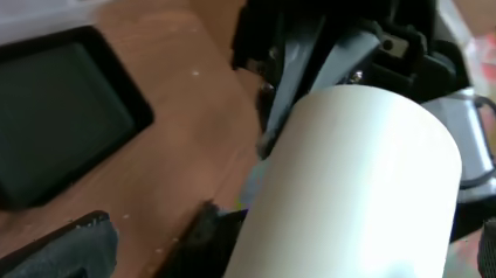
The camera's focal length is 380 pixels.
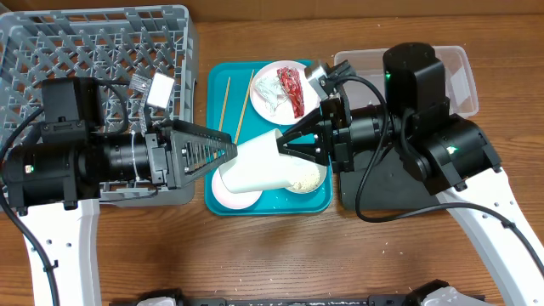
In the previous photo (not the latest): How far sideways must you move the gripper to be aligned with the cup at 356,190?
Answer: Looks like 18mm right.
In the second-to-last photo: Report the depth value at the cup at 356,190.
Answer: The camera is 110mm from the cup at 356,190.
